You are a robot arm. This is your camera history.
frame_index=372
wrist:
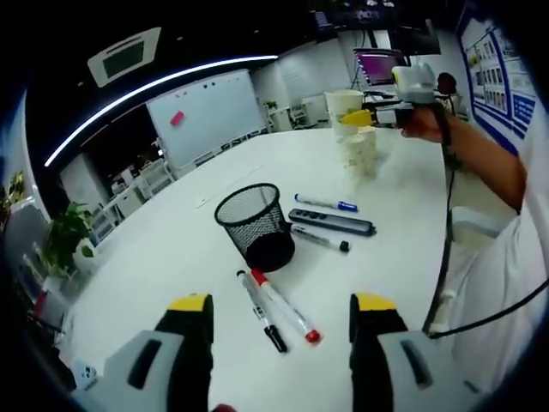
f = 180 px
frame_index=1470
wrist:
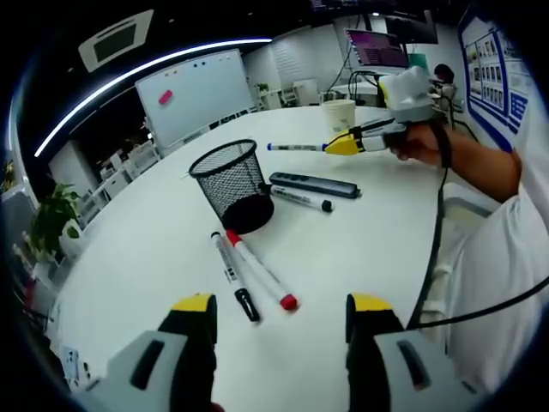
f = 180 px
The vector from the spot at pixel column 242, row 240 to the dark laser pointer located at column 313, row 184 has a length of 129 millimetres.
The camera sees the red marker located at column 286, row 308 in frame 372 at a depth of 182 millimetres.
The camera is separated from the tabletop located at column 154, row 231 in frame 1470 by 301 millimetres.
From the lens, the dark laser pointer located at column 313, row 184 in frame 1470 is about 261 millimetres away.
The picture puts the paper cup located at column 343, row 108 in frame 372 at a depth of 264 millimetres.
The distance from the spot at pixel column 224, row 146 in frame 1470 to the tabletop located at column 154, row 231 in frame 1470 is 232 millimetres.
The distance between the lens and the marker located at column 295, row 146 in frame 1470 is 301 millimetres.
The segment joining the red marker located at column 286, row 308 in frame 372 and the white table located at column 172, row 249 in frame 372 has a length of 333 millimetres.
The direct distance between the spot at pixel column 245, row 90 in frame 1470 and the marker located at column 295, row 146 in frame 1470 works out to 1373 millimetres.
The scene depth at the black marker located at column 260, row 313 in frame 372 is 184 millimetres.
